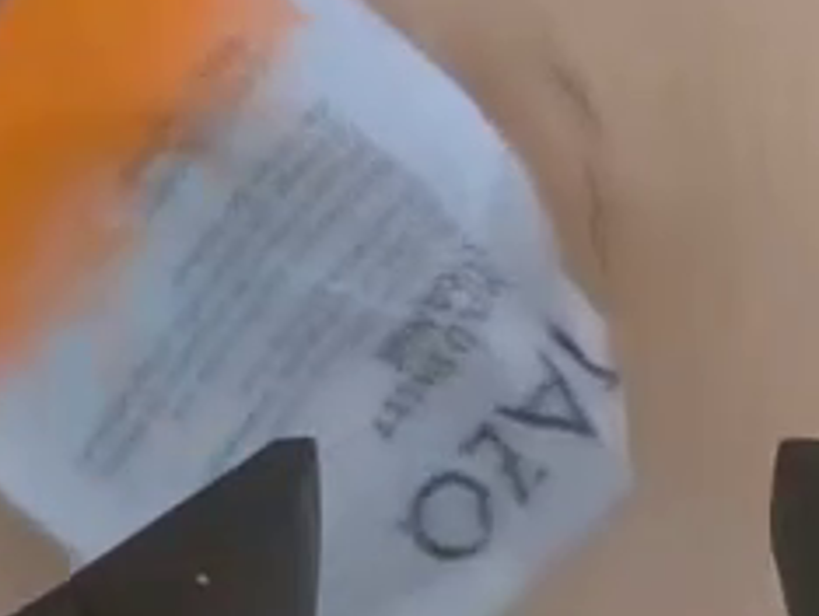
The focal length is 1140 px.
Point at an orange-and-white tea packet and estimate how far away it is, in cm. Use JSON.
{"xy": [201, 306], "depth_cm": 12.4}
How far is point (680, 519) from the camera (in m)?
0.133
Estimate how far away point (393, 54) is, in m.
0.121
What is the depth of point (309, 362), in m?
0.126
